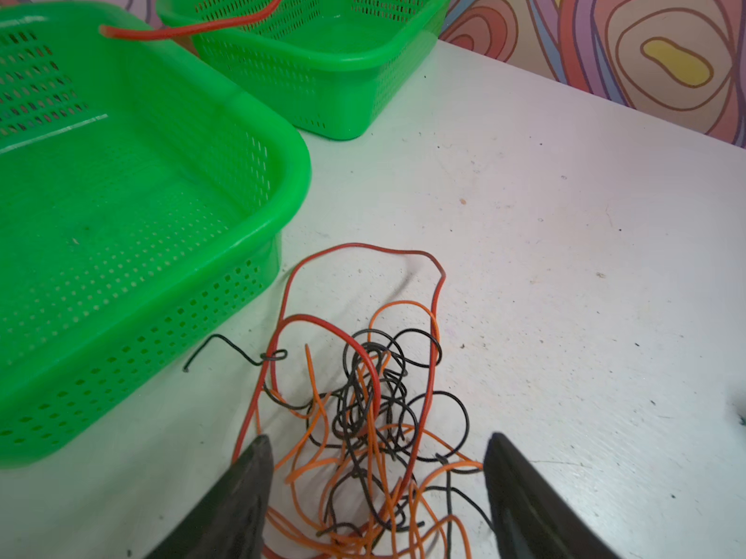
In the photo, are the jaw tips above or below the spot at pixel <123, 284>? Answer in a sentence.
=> In the photo, the jaw tips are below the spot at pixel <123, 284>.
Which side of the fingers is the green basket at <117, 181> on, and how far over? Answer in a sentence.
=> Lining my fingers up with the green basket at <117, 181> takes a sideways move of 252 mm left.
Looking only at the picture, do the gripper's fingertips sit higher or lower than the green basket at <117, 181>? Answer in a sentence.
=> The gripper's fingertips are lower in the picture.
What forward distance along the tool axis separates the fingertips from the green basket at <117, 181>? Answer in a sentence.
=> Measured along the approach axis, the fingertips are short of the green basket at <117, 181> by 248 mm.
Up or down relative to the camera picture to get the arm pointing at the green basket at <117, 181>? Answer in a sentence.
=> In the gripper's camera frame, the direction toward the green basket at <117, 181> is up.
